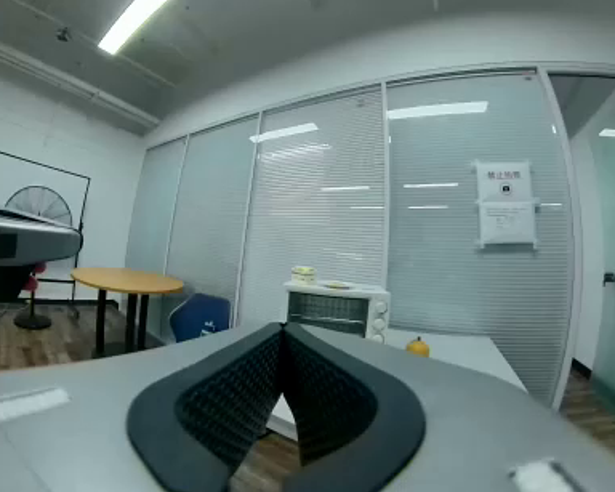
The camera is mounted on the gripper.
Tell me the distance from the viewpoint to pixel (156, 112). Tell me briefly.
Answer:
The distance from the camera to pixel (156, 112) is 289 cm.
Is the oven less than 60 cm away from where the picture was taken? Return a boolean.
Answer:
False
